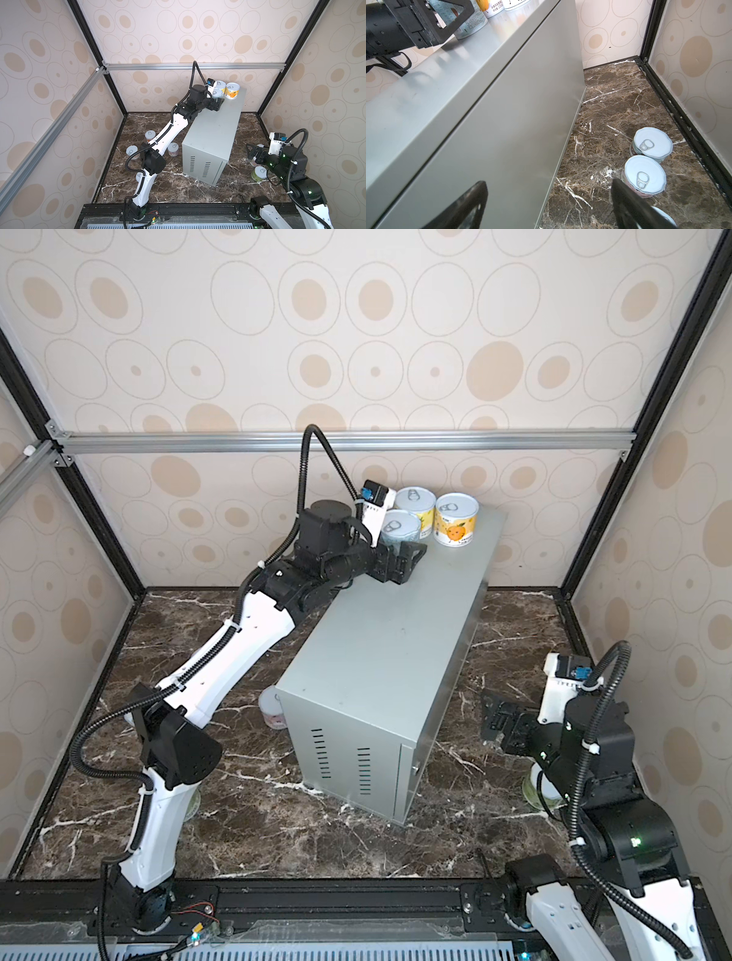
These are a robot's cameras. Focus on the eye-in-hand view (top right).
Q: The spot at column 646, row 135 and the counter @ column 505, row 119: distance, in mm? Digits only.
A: 338
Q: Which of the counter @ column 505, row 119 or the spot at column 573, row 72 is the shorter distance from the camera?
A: counter @ column 505, row 119
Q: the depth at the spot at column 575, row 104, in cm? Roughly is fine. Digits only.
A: 46
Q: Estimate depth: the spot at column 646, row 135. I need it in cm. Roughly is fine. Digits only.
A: 32
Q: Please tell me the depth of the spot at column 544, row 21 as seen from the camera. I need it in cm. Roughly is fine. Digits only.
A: 22
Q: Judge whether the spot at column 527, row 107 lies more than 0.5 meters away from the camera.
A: no
